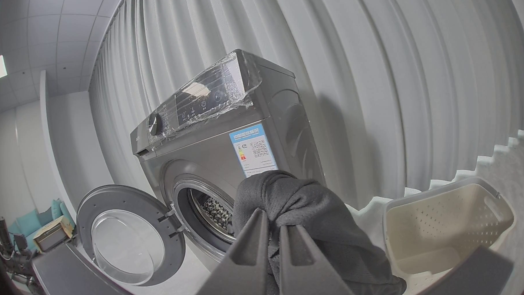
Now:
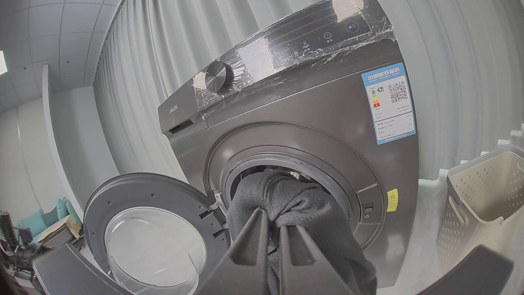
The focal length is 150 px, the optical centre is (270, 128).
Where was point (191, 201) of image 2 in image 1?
[151, 208]
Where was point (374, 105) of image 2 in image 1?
[241, 158]
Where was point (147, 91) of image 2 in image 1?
[135, 104]
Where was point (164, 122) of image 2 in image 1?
[133, 147]
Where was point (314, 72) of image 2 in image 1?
[201, 130]
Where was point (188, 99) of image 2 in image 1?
[144, 133]
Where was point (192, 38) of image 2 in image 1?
[170, 60]
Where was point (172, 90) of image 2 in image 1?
[154, 105]
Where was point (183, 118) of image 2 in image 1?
[142, 147]
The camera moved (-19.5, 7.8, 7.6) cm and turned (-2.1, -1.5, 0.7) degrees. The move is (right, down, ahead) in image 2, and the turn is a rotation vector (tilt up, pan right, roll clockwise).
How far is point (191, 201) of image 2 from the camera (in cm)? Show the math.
In image 1: (151, 208)
Lens distortion: too large to triangulate
Depth: about 34.8 cm
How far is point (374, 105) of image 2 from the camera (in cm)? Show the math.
In image 1: (241, 158)
Lens distortion: too large to triangulate
Depth: about 19.1 cm
